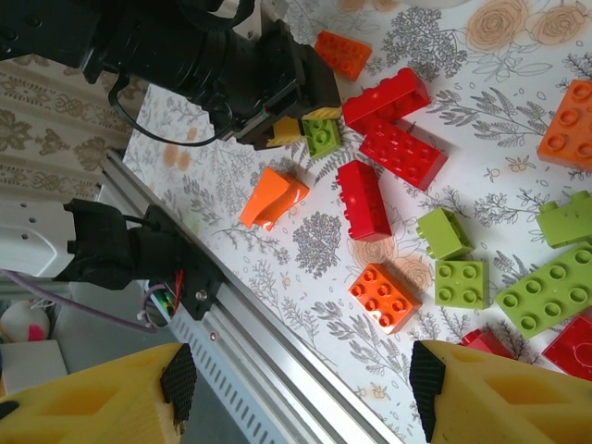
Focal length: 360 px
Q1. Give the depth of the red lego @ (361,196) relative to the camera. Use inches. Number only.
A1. 11.3

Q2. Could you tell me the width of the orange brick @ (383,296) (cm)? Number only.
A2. 3.2

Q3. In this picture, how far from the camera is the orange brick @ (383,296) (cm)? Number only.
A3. 27.3

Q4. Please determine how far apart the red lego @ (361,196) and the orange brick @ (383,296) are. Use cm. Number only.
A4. 7.9

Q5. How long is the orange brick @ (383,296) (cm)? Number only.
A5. 4.8

